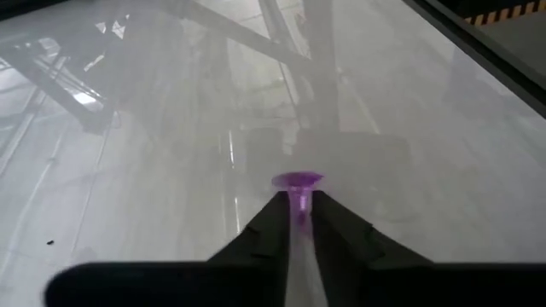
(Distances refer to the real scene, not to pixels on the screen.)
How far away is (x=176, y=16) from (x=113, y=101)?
10.2 centimetres

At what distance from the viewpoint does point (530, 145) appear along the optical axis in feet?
0.323

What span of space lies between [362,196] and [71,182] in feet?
0.457

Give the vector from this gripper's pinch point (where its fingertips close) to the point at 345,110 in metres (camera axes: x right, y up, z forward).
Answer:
(0.022, 0.040, 0.017)

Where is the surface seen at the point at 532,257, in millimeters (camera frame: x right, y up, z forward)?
(74, -29, 79)

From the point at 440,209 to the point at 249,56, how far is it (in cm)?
13.3

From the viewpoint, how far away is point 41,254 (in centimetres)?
11.6

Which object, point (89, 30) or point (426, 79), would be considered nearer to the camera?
point (426, 79)

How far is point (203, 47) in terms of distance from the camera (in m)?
0.190

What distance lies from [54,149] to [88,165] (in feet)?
0.111

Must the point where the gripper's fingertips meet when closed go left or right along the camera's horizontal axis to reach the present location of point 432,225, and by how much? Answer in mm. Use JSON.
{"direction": "right", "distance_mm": 41}

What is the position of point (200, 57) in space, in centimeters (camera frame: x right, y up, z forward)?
(-5.0, 6.5, 18.2)

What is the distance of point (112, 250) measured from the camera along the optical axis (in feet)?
0.359

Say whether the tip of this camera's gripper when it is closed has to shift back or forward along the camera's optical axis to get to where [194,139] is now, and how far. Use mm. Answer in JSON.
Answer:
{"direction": "forward", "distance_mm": 27}

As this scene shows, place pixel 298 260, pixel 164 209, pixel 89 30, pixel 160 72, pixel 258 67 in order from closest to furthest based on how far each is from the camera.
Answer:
pixel 298 260 → pixel 164 209 → pixel 258 67 → pixel 160 72 → pixel 89 30

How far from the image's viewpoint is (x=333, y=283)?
7.8 cm

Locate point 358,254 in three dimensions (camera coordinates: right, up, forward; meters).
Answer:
(0.019, -0.022, 0.062)

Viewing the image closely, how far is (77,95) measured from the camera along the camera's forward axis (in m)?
0.189

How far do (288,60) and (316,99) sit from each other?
1.49 inches

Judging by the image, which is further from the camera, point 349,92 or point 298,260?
point 349,92

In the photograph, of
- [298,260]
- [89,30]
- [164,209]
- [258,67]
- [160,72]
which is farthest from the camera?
[89,30]

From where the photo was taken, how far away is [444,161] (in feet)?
0.334

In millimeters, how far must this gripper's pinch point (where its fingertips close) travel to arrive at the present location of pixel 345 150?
29

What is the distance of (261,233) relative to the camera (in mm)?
71

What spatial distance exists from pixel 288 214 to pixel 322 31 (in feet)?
0.423

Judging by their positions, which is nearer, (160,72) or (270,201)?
(270,201)

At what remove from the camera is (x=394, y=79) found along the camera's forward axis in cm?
13.2
